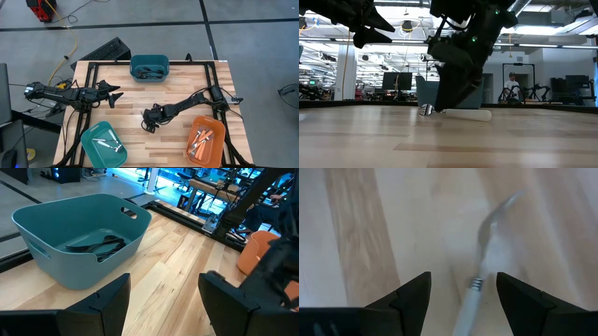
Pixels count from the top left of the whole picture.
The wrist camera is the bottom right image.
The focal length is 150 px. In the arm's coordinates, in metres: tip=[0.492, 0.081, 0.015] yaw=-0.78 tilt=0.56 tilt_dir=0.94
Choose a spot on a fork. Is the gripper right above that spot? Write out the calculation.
Fork: at (483, 265)
Spot straight below the gripper: (465, 279)
Error right in the picture ~ 0.015 m
Error up in the picture ~ 0.011 m
Picture right, in the arm's axes = (cos(yaw), sin(yaw)) = (cos(-0.78), sin(-0.78)) = (0.711, -0.703)
Picture up, in the arm's axes = (-sin(yaw), cos(yaw)) = (0.703, 0.711)
Move = error right * picture right + error up * picture up = 0.015 * (0.711, -0.703) + 0.011 * (0.703, 0.711) = (0.018, -0.003) m
New position = tip + move = (0.492, 0.081) + (0.018, -0.003) = (0.510, 0.078) m
Length of the move = sqrt(0.018**2 + (-0.003)**2) = 0.018 m
Lined up (within 0.02 m)? 0.018 < 0.02, so yes
